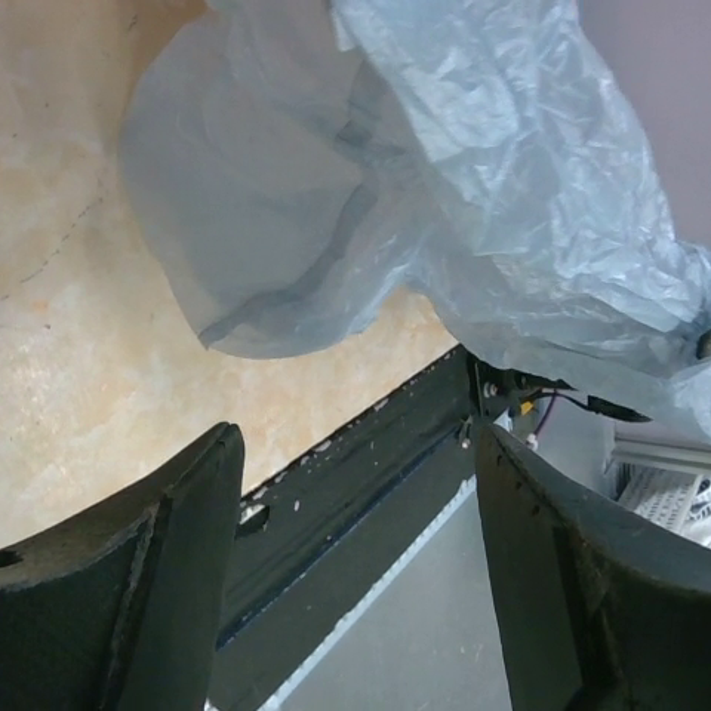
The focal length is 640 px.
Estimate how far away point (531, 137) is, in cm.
17.5
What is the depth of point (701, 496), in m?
0.88
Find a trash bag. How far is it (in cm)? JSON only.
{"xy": [474, 166], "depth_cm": 16.7}
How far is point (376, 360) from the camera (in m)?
0.43
